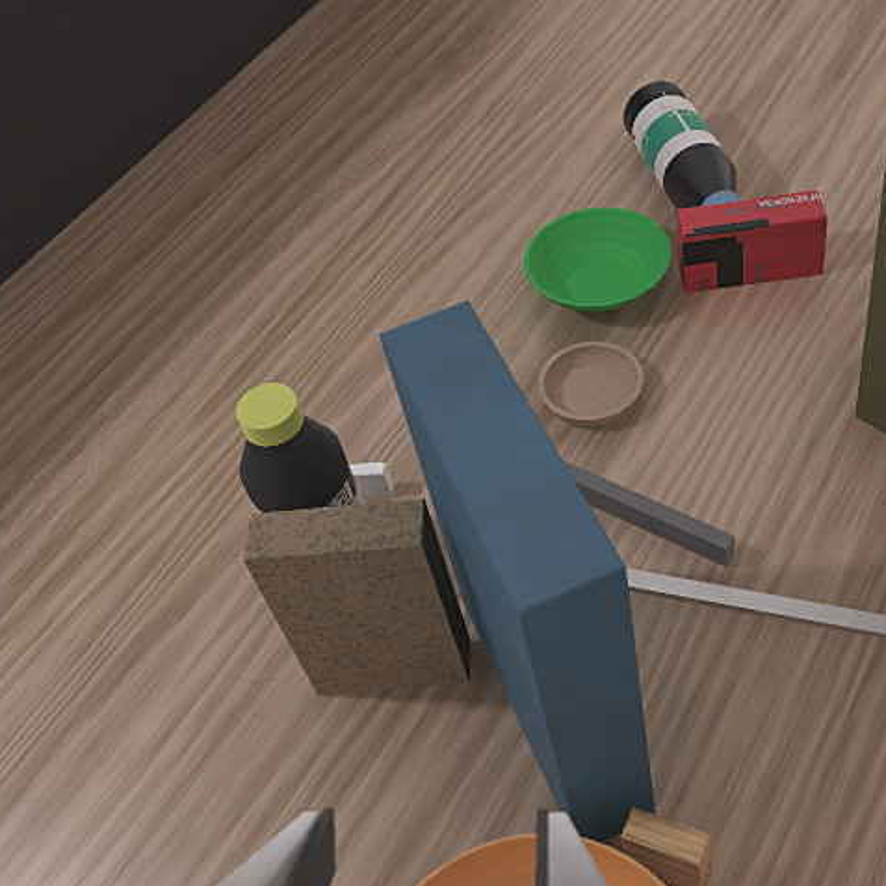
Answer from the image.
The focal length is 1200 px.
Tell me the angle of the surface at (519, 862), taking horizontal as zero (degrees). 65°
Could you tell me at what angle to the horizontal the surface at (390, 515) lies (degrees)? 0°
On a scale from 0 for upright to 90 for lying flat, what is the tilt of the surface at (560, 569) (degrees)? 90°
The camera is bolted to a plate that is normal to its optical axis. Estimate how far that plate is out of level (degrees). 41°
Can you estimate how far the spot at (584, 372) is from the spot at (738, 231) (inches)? 5 inches
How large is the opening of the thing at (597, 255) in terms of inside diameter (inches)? 4 inches
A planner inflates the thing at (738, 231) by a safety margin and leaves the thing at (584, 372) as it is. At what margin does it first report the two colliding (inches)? 3 inches
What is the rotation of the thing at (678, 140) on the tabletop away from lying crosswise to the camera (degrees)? 76°
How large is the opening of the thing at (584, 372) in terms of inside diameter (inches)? 2 inches
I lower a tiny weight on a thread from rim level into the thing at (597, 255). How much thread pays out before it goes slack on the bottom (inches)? 1 inch
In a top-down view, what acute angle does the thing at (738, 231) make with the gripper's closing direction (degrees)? 5°
